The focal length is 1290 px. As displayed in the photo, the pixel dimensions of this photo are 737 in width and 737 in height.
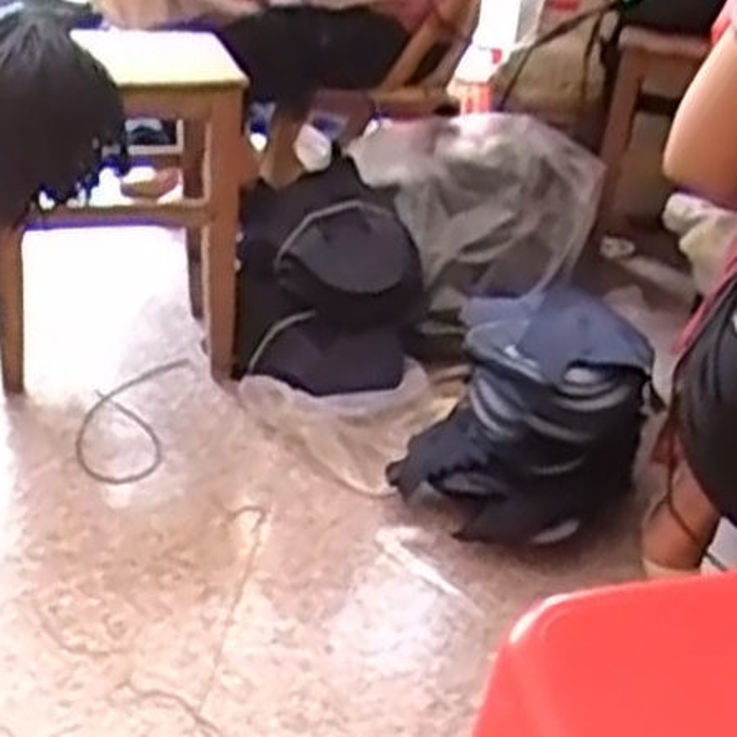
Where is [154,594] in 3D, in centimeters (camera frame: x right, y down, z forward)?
(-22.9, 24.1, 135.6)

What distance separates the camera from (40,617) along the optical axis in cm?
130.5

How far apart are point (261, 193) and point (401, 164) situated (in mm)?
215

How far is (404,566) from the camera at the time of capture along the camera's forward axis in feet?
4.724

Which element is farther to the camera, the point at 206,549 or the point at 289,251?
the point at 289,251

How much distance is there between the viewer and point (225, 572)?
4.596 ft

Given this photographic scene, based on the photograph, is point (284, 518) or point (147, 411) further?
point (147, 411)

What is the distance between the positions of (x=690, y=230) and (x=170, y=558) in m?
0.802

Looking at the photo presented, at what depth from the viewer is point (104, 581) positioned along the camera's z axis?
1361mm

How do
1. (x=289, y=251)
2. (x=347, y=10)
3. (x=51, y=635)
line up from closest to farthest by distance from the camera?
(x=51, y=635) → (x=289, y=251) → (x=347, y=10)

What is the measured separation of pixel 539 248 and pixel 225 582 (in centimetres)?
77.4

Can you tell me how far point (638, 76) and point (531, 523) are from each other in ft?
3.402

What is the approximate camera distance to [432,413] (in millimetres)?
1680

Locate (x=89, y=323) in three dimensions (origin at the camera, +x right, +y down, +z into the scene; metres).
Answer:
(-0.425, -0.068, 1.963)

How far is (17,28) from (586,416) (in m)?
0.842

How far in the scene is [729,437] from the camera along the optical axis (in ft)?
3.605

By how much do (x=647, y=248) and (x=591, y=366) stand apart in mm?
968

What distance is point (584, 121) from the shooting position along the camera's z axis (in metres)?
2.092

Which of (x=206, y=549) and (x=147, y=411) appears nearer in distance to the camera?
(x=206, y=549)

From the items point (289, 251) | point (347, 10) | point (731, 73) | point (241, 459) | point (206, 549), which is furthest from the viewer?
point (347, 10)

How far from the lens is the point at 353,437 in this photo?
1.629m

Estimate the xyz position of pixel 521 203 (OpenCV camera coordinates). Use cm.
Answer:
(22.7, -24.4, 193.4)

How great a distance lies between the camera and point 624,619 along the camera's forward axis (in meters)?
0.871
